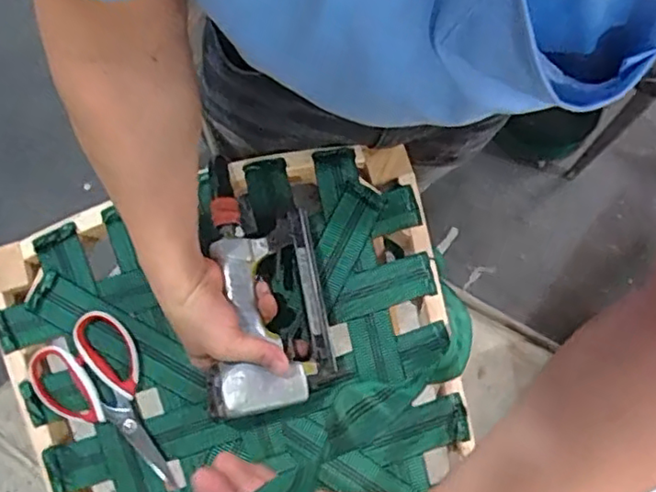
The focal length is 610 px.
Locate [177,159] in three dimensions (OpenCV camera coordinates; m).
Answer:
(-0.116, -0.067, 0.475)

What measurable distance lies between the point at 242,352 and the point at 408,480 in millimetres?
210

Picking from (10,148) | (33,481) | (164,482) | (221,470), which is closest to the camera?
(221,470)

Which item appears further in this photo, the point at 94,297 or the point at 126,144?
the point at 94,297

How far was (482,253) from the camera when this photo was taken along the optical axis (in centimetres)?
140.9

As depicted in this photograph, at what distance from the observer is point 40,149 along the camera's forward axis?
157.9 centimetres

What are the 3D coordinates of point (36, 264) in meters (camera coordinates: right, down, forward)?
(-0.304, 0.020, 0.640)

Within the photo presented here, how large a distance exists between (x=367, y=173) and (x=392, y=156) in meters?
0.034

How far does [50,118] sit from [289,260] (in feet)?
4.018

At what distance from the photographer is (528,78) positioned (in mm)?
312

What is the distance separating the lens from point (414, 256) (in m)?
0.651

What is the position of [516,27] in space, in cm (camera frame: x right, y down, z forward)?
(8.8, -10.2, 28.6)

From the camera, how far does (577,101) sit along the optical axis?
0.901ft

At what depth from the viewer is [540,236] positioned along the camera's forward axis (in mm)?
1418

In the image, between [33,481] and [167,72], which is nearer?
[167,72]

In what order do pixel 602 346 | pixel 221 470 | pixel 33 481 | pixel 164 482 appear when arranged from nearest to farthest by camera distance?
pixel 602 346 < pixel 221 470 < pixel 164 482 < pixel 33 481

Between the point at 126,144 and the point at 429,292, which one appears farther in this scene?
the point at 429,292

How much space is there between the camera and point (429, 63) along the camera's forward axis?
37.0 centimetres

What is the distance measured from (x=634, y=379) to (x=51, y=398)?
1.713ft

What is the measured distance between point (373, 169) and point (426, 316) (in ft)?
0.553

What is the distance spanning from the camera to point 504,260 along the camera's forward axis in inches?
55.50

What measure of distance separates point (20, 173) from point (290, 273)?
1.222 meters

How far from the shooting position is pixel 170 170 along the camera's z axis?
474 mm
